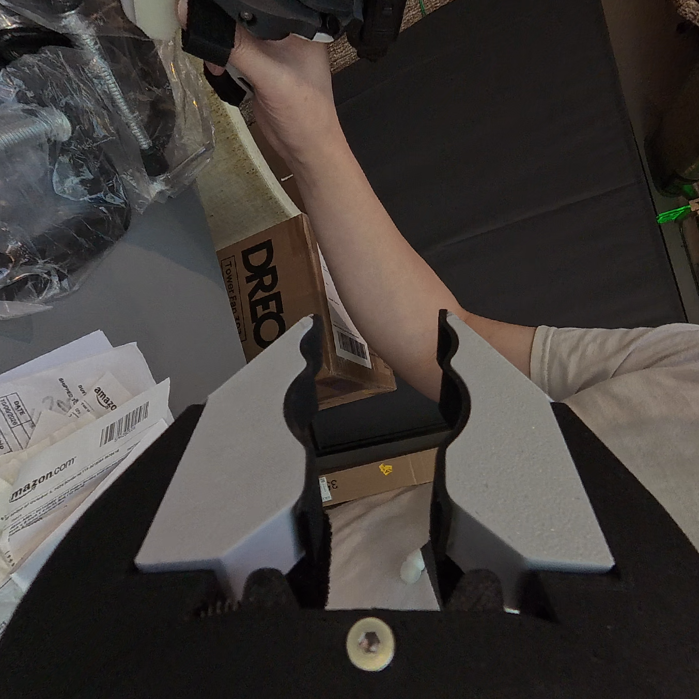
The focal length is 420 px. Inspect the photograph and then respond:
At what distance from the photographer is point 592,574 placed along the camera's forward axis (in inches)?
2.28

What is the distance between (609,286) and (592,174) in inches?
17.75

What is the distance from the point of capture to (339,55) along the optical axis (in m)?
0.836

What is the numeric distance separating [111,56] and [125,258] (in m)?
0.126

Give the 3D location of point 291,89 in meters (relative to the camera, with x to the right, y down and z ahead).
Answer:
(-0.035, -0.162, 0.264)

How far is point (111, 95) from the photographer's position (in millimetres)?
285

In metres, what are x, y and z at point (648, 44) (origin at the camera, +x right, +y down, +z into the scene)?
(2.600, -2.644, 3.436)

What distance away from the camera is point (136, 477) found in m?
0.080

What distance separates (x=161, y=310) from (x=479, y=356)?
292 mm

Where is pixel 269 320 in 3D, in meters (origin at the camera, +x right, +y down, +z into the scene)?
(-0.091, -0.034, 0.496)

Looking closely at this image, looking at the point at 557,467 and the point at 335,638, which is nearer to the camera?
the point at 335,638

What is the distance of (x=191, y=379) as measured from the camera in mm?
341

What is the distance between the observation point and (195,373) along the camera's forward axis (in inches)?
13.64

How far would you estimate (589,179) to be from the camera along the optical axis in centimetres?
159.3

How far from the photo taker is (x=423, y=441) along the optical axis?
1845 millimetres

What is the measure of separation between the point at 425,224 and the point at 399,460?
1.044 metres

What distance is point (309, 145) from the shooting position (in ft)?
0.979

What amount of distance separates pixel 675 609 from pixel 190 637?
64 millimetres

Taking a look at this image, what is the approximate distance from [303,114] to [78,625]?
292 mm
